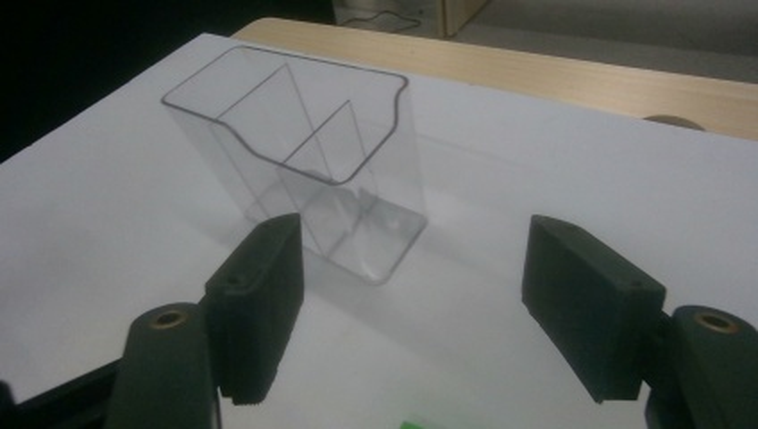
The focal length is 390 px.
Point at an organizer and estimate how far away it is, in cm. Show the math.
Location: (295, 122)
Opposite edges: (191, 75), (423, 199)
Size in pixels = sqrt((423 - 191)^2 + (199 - 75)^2) = 263 px
Actual size ≈ 15.1 cm
Distance = focal length * actual size / size in pixels = 390 * 15.1 / 263 = 22.4 cm
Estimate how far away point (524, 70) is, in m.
0.375
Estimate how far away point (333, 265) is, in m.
0.244
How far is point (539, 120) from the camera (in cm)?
29.5
